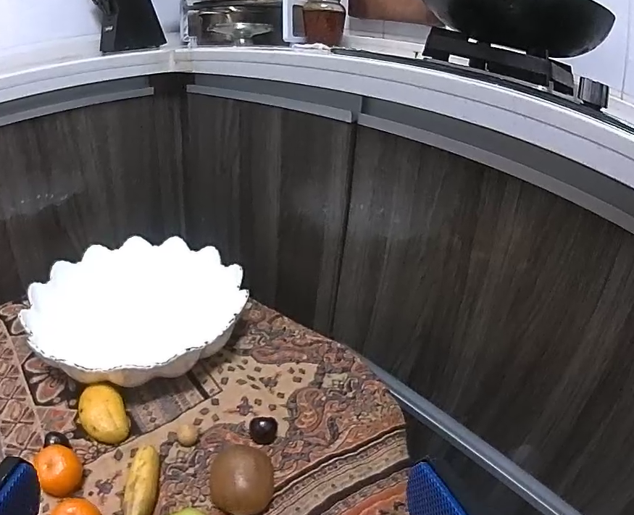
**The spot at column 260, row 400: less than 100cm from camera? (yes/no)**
yes

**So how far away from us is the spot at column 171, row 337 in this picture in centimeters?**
The camera is 53cm from the spot at column 171, row 337.

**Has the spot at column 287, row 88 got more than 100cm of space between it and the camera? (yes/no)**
no

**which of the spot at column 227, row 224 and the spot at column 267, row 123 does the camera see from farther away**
The farther one is the spot at column 227, row 224.

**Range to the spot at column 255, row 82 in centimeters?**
It's 59cm away.

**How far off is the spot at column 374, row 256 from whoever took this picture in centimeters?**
The spot at column 374, row 256 sits about 55cm away.

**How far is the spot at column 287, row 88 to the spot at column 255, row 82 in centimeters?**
6cm

